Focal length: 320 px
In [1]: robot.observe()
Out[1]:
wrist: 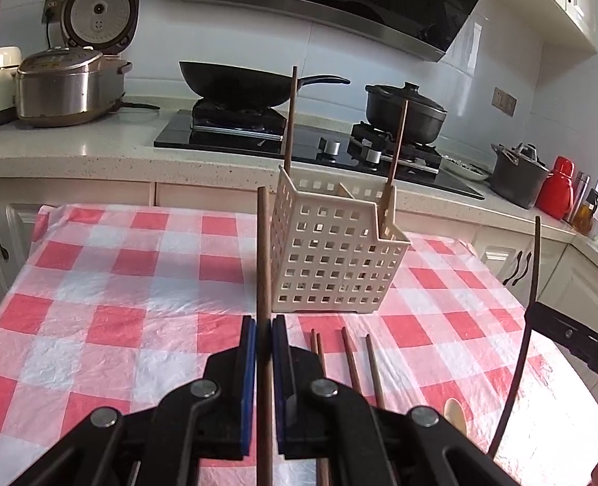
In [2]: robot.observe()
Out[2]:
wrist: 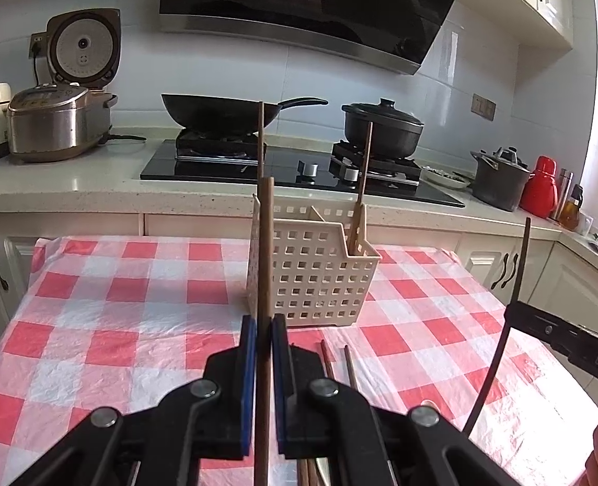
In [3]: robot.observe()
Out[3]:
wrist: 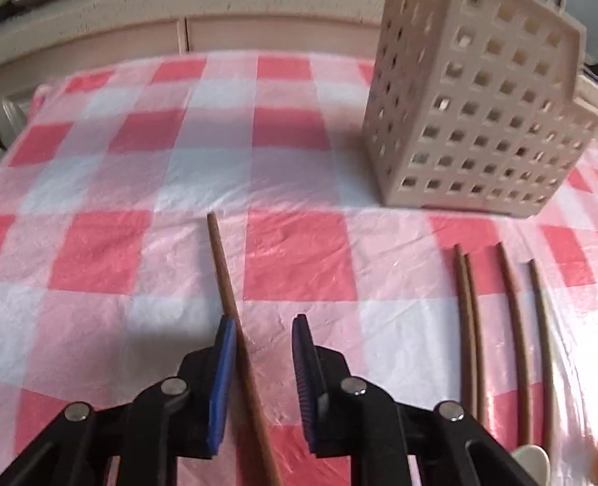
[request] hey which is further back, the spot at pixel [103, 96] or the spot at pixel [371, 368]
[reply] the spot at pixel [103, 96]
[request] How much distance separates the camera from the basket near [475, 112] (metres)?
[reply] 0.136 meters
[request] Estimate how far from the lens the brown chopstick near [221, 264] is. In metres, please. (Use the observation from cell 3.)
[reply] 0.158 meters
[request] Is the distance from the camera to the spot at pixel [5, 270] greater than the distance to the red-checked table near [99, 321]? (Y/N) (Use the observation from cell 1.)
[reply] Y
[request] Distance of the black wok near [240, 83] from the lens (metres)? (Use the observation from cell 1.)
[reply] 0.614 meters
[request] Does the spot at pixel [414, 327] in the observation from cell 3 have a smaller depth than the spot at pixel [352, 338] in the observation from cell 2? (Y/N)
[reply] Y
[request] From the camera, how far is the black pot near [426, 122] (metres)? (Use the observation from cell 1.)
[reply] 0.755 meters
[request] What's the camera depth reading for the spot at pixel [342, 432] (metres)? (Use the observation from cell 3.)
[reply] 0.070 meters
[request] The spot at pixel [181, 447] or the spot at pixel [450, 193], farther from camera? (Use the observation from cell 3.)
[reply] the spot at pixel [450, 193]
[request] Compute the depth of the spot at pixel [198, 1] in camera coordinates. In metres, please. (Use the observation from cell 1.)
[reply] 0.770 meters
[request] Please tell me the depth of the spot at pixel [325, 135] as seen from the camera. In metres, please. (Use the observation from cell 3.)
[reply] 0.233 meters
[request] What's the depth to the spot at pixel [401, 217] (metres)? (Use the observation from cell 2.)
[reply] 0.652 meters
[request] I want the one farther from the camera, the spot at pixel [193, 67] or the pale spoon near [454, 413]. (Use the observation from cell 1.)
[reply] the spot at pixel [193, 67]
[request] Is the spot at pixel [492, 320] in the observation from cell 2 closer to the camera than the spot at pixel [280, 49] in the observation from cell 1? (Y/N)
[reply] Y
